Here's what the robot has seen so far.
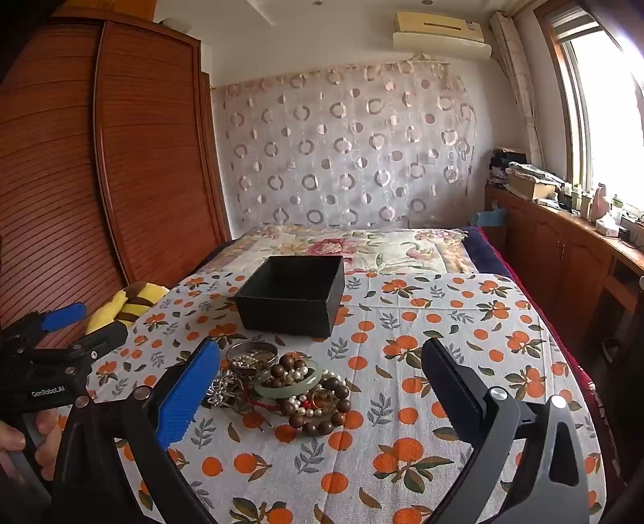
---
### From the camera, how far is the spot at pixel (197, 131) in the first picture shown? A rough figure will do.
1.11 m.

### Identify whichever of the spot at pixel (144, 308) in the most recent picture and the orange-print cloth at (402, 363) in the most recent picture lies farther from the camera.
The spot at pixel (144, 308) in the most recent picture.

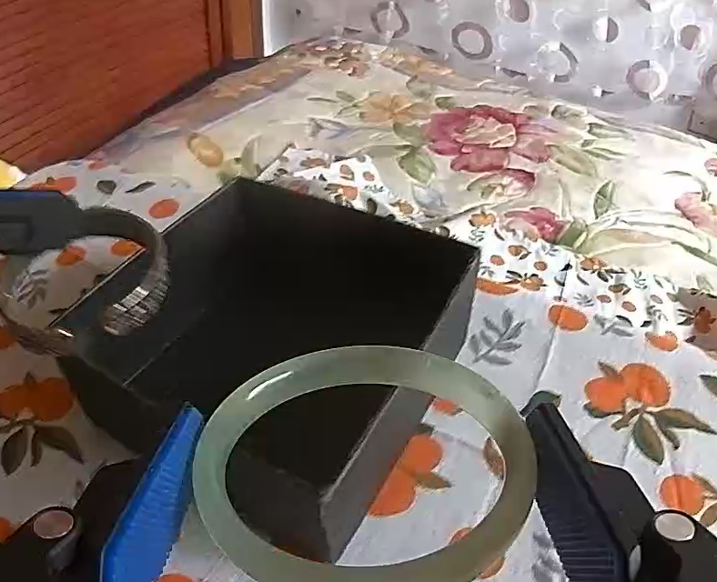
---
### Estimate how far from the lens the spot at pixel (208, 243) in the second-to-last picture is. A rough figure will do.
1.33 m.

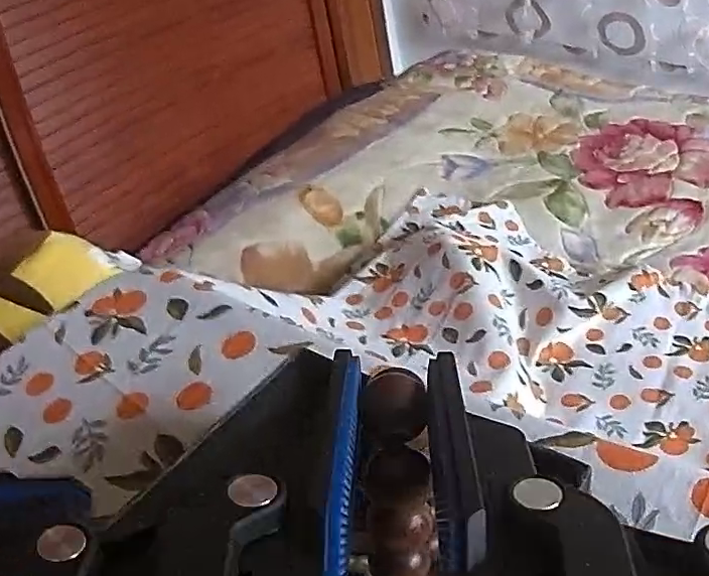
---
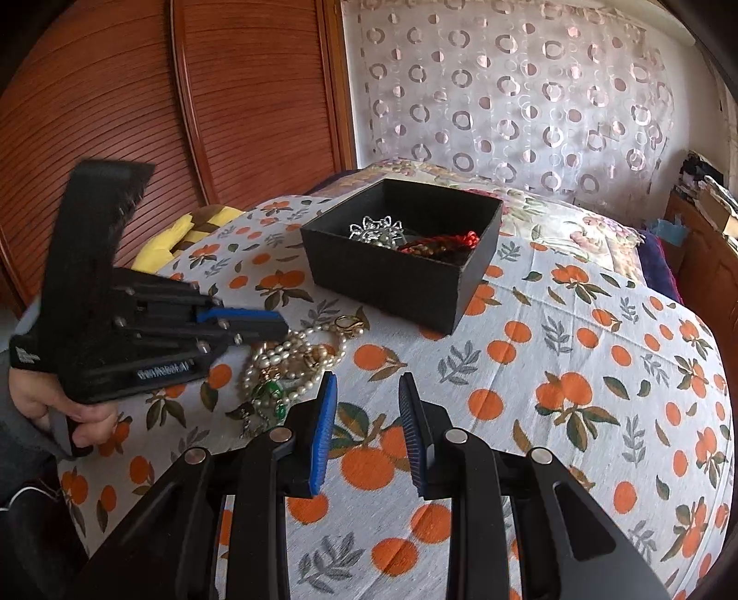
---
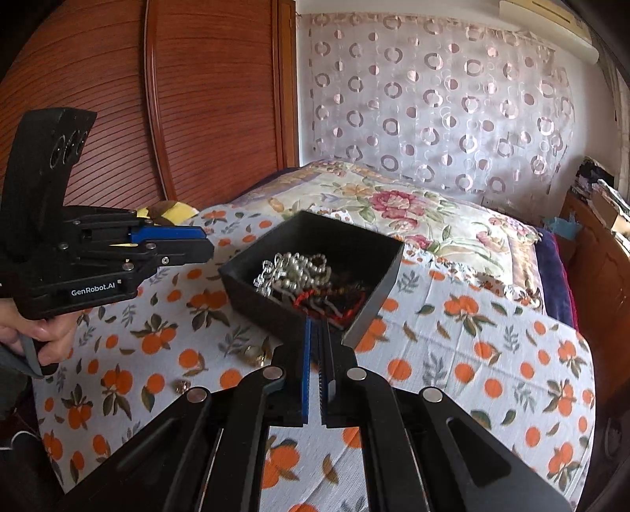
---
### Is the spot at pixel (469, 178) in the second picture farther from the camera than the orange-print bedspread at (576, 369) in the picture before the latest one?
Yes.

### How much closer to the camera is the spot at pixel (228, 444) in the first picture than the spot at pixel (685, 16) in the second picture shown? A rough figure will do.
1.30 m.

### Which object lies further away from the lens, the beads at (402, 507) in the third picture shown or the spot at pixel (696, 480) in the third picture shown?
The spot at pixel (696, 480) in the third picture shown.

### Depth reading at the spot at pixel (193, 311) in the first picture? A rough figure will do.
0.39 m.

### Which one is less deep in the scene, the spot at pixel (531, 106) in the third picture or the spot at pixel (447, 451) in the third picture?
The spot at pixel (447, 451) in the third picture.

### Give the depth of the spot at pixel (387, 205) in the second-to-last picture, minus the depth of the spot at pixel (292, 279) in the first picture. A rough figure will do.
-0.13 m.

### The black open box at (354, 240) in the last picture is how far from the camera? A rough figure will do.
0.25 m.

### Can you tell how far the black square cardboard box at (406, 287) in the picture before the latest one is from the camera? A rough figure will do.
0.18 m.

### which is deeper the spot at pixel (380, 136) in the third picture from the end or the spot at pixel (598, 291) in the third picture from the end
The spot at pixel (380, 136) in the third picture from the end.

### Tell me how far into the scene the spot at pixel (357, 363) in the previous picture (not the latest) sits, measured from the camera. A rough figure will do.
0.18 m.

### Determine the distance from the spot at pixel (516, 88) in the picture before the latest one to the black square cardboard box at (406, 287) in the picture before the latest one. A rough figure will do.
1.97 m.

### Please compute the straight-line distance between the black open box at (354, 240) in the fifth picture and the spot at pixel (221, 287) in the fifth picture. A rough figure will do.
0.16 m.

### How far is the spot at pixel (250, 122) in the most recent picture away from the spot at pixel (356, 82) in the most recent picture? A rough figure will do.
1.19 m.

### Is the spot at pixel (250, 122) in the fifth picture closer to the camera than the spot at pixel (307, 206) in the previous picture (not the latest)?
No.

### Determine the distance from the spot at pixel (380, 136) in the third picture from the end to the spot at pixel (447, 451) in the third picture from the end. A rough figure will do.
1.02 m.

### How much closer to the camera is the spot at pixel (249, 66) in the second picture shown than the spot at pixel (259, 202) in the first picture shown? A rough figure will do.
1.02 m.

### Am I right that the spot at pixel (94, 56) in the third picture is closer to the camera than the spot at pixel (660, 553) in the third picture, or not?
No.

